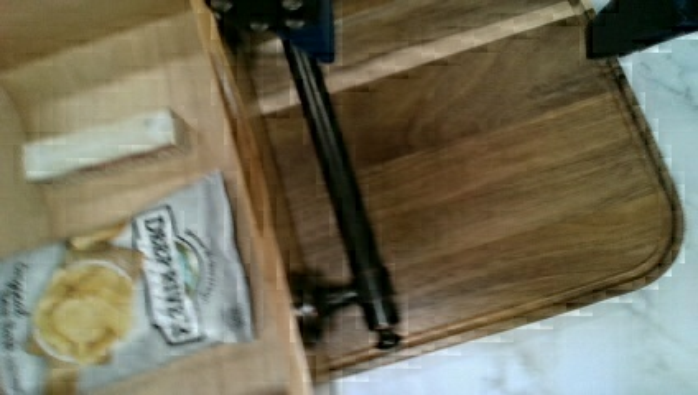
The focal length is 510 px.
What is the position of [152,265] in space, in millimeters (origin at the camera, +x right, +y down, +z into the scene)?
(-144, 52, 358)

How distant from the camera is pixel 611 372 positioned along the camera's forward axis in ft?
1.221

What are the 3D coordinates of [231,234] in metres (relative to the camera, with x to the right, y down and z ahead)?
(-0.093, 0.031, 0.376)

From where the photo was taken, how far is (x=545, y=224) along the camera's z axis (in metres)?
0.388

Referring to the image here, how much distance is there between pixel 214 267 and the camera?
363 mm

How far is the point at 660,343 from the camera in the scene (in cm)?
37.2

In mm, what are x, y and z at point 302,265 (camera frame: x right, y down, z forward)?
(-41, 55, 380)

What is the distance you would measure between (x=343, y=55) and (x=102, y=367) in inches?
11.75

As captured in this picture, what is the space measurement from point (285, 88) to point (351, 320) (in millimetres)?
198

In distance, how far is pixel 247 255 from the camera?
385 mm

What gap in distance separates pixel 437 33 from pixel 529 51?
7.7 cm

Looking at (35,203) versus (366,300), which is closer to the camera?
(366,300)

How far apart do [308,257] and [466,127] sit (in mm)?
164

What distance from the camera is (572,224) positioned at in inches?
15.21

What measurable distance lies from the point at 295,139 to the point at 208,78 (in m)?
0.091

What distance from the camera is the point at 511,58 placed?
0.420 meters

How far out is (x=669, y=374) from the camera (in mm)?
367

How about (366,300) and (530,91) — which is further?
(530,91)

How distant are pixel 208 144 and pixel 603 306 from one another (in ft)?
1.087

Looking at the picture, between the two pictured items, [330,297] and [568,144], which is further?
[568,144]

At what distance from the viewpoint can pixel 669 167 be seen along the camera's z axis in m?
0.393
